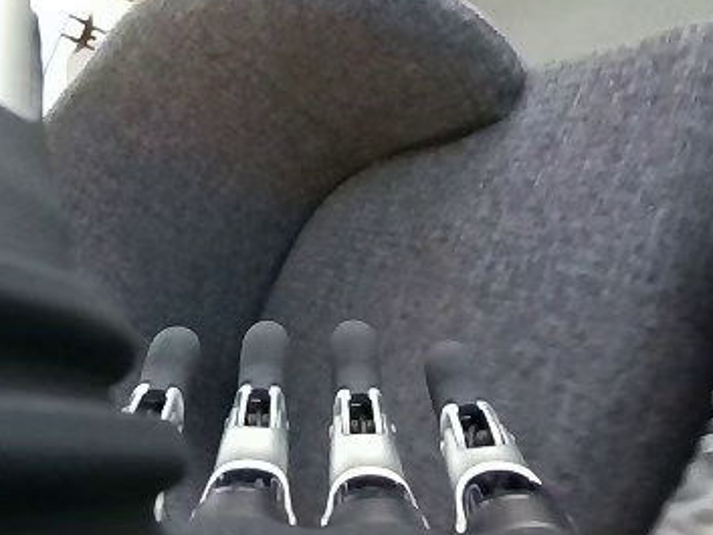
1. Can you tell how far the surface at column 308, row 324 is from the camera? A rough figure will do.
It's about 71 centimetres away.
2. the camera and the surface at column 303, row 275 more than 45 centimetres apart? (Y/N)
Y
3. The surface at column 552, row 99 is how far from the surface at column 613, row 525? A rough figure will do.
Best guess: 34 centimetres.
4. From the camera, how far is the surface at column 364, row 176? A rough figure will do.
76 centimetres or so.
